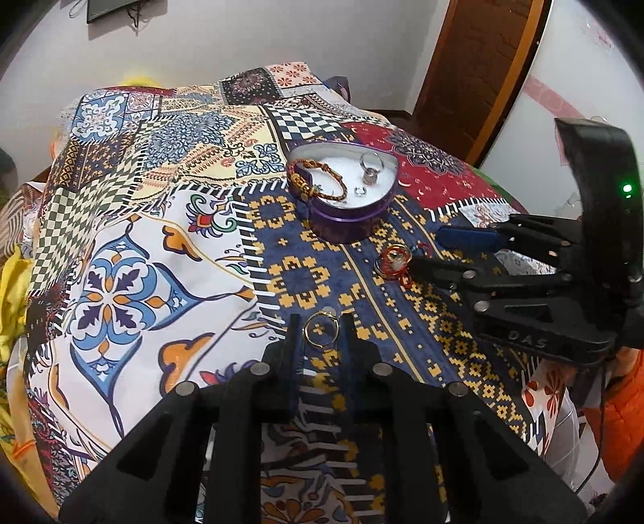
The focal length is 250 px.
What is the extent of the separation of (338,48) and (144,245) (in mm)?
1672

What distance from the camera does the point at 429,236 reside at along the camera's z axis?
0.194 metres

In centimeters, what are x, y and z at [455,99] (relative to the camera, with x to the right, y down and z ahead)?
(100.0, -120.9, 137.7)

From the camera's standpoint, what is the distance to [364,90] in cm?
151.8

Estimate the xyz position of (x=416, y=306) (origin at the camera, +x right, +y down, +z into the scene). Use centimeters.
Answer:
(6.3, 3.1, 15.7)

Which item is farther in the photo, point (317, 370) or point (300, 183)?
point (300, 183)

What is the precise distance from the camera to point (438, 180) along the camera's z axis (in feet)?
0.793

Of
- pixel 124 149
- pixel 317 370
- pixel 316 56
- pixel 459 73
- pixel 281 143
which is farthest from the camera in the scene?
pixel 459 73

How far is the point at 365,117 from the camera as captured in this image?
436mm

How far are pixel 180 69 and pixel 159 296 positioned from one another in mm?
1351

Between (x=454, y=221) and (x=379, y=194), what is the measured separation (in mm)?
83

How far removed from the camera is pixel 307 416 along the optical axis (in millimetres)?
96

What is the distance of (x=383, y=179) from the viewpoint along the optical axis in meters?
0.193

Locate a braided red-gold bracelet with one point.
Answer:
(317,179)

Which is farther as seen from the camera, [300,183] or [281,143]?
[281,143]

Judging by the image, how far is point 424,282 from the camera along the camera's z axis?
0.556 ft

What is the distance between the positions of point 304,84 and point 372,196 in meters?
0.590

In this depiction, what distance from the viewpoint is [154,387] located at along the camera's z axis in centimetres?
8.1

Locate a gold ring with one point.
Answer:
[319,329]
